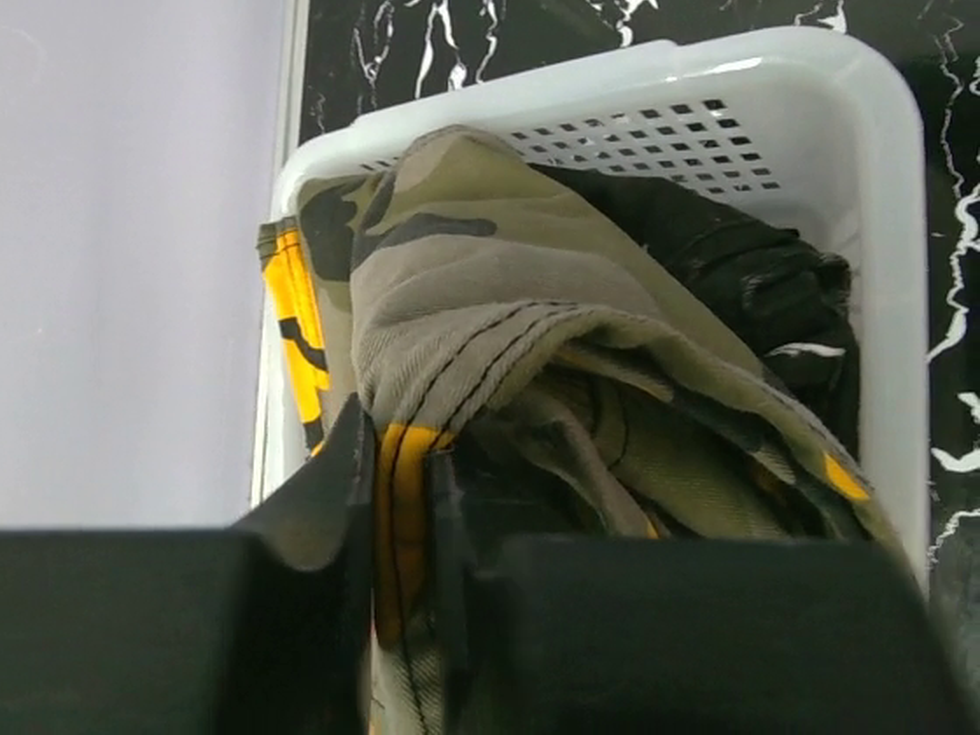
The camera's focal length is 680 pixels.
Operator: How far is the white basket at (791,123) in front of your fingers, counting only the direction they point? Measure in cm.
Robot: 9.9 cm
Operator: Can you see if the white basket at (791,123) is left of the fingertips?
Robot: No
